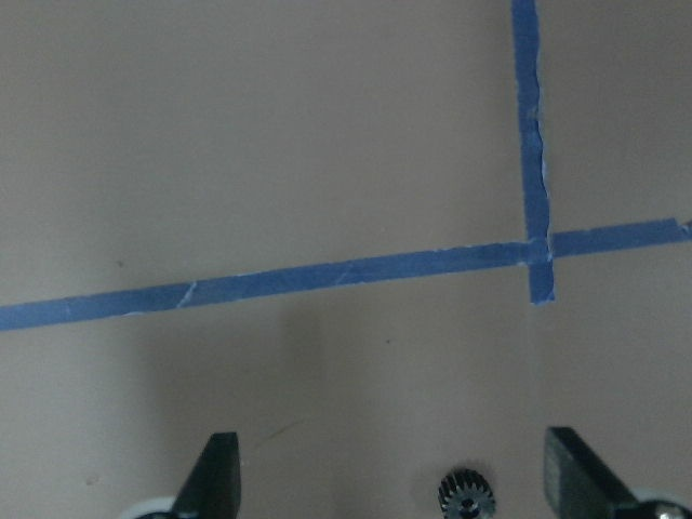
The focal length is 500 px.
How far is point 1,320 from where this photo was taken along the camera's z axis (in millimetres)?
177

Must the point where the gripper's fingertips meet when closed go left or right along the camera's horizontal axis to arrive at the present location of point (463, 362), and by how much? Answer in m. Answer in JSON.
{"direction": "right", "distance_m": 0.029}

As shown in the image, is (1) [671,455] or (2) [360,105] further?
(1) [671,455]

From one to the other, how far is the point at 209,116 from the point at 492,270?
4.34 inches

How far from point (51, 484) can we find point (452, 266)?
17.0 centimetres

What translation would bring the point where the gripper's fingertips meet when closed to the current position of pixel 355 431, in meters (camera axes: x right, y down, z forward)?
(-0.010, 0.005, 0.025)

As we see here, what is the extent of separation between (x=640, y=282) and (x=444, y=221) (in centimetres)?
7.3

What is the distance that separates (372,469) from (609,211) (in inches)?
4.96

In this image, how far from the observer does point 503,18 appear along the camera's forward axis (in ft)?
0.536

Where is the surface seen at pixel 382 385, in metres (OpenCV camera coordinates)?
(0.012, 0.045, 0.182)

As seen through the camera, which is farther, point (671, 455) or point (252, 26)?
point (671, 455)

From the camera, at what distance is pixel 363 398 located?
183 mm

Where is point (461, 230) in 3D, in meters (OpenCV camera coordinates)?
(0.039, -0.011, 0.174)

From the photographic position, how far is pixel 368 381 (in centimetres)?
18.2

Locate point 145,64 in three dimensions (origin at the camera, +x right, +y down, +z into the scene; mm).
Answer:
(-67, -65, 164)

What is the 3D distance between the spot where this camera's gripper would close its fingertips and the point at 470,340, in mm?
47

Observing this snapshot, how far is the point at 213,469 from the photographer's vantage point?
12.3 cm

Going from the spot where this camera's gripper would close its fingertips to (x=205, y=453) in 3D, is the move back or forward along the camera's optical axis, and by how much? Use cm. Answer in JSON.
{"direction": "back", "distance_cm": 2.8}

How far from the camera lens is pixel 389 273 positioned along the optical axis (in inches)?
6.94

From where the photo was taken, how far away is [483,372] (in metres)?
0.182

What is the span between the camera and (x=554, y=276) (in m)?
0.177

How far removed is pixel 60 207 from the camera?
0.171 meters

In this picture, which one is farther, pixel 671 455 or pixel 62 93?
pixel 671 455

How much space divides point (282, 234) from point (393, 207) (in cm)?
3.9

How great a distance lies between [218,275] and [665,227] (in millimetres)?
157
